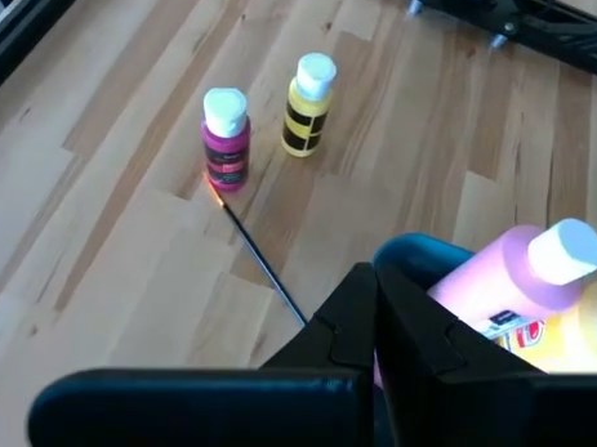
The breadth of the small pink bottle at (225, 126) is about 3 centimeters.
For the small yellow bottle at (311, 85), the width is 3 centimeters.
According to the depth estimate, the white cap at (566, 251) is 19 centimeters from the camera.
